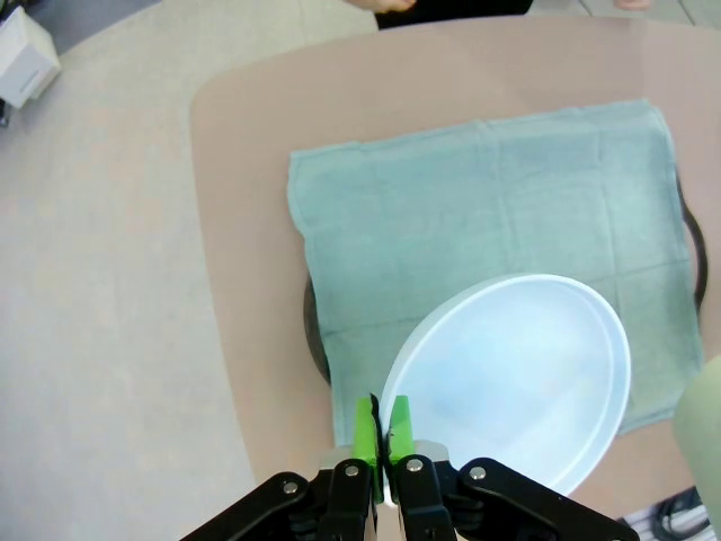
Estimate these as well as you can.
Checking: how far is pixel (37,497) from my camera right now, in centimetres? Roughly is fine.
141 cm from the camera.
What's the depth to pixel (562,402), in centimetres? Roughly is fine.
I'd say 16 cm.
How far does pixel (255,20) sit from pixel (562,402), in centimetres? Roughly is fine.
~160 cm
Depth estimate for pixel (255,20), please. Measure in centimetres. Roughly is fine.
I'd say 130 cm.
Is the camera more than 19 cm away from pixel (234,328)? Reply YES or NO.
YES
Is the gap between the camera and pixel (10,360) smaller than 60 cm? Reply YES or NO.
NO
